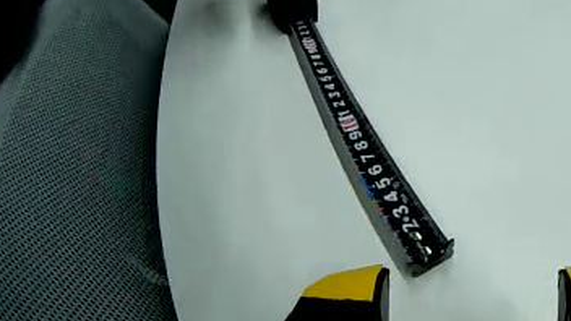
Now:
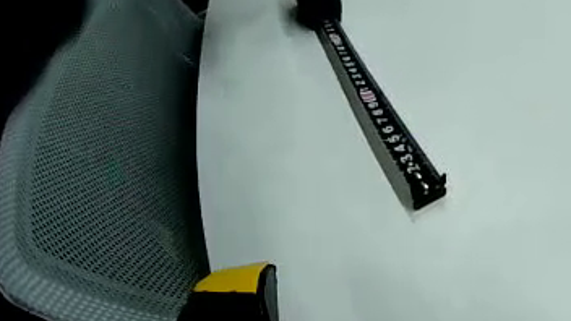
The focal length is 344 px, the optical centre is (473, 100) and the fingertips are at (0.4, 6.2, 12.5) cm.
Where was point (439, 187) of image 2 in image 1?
[444, 250]
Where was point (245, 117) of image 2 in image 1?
[211, 137]
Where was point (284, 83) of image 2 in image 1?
[254, 97]
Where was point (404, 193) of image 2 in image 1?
[397, 250]
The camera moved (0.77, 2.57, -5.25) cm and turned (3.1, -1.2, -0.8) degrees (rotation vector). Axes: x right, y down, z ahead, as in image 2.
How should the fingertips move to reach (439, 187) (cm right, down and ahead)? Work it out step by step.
Same point in image 1: (444, 250)
Lens distortion: small
Without the rotation = (444, 250) rotated by (-3.1, 1.2, 0.8) degrees = (448, 272)
Parallax in y = 272 - 187 = 85 px
Pixels from centre = 272 - 100 = 172 px
Depth = (focal length * move down - pixels from centre * move ahead) / parallax = (344 * 2.57 - 172 * (-5.25)) / 85 = (884.08 - (-903)) / 85 = 1787.08 / 85 = 21.0 cm
Right of the camera ~ -2.2 cm
Down from the camera ~ 5.5 cm
Offset = (right, down, depth) - fingertips = (-2.2, 5.5, 21.0) - (0.4, 6.2, 12.5) = (-2.6, -0.7, 8.5) cm
Would closing now pinch that exact spot? no
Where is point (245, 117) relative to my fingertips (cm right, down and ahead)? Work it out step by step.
Same point in image 1: (211, 137)
Lens distortion: too large to triangulate
Estimated depth ~ 25.1 cm
Right of the camera ~ -19.8 cm
Down from the camera ~ 1.5 cm
Offset = (right, down, depth) - fingertips = (-19.8, 1.5, 25.1) - (0.4, 6.2, 12.5) = (-20.2, -4.7, 12.6) cm
Would closing now pinch that exact spot? no
